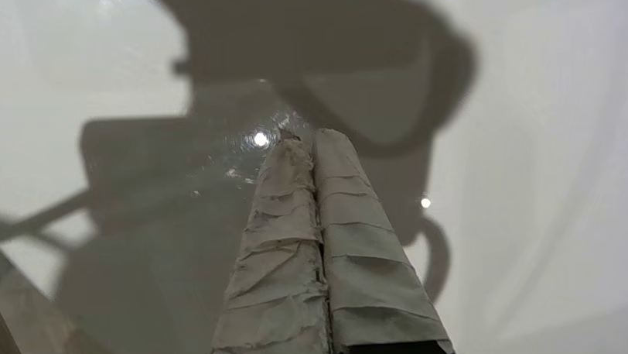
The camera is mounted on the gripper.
<question>Estimate depth: the spot at pixel (552, 147). Answer in mm. Leave out the unit.</question>
<answer>188</answer>
<question>Camera distance of the spot at pixel (570, 87)? Answer in mm. Leave out the unit.</question>
<answer>178</answer>
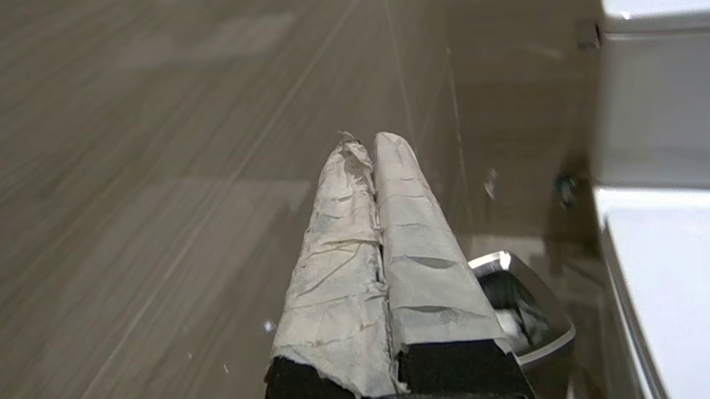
<question>Estimate depth: the spot at pixel (217, 188). Answer in mm. Leave out the unit.</question>
<answer>319</answer>
<question>Camera distance of the spot at pixel (692, 356)? Answer in mm. Leave out the unit.</question>
<answer>609</answer>
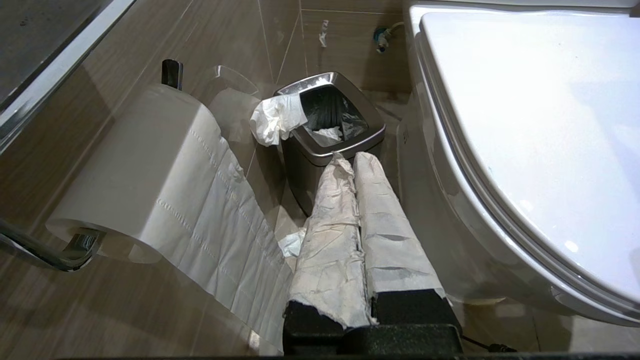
<question>Estimate depth: the spot at pixel (519, 24). Answer in mm. Leave out the unit.</question>
<answer>519</answer>
<question>Camera distance of the spot at pixel (29, 301)? Answer in mm. Leave out the unit.</question>
<answer>203</answer>
